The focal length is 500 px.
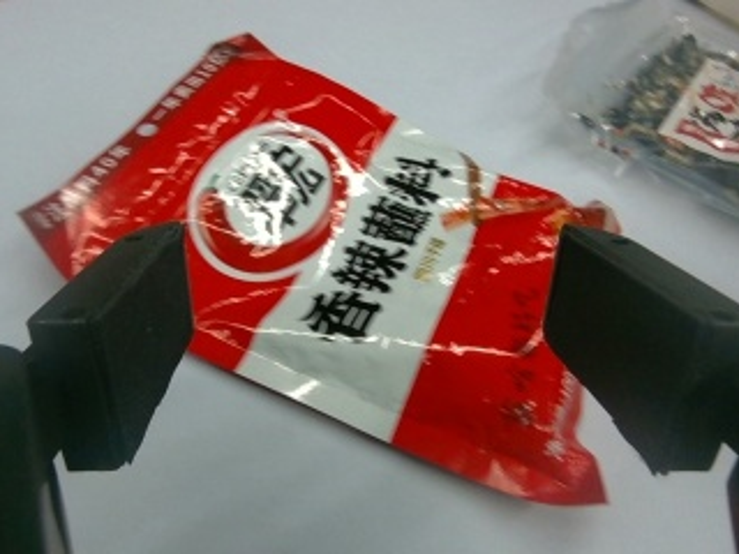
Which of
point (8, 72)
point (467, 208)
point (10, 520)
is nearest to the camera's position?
point (10, 520)

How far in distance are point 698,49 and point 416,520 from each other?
1.129 ft

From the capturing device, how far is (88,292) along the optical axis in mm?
75

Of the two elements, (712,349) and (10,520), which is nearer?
(10,520)

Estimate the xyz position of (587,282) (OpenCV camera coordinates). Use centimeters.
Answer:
(4.0, 0.1, 9.5)

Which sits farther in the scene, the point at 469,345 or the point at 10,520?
the point at 469,345

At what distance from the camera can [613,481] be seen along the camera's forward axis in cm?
17.8

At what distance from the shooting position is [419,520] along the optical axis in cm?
16.0

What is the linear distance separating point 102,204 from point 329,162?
9.9 cm

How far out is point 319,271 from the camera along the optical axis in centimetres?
20.2

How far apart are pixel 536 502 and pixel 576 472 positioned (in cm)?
1.6

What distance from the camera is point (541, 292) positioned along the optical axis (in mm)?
193

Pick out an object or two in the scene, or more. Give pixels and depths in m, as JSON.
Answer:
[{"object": "red packet", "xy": [356, 289], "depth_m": 0.196}]

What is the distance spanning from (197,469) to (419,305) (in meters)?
0.095

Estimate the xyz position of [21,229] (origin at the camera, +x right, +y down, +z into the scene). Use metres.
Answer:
(-0.145, -0.020, 0.199)

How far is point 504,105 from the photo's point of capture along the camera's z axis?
0.961 feet

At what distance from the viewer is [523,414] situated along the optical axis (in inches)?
6.50

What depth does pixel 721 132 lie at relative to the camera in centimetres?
27.7
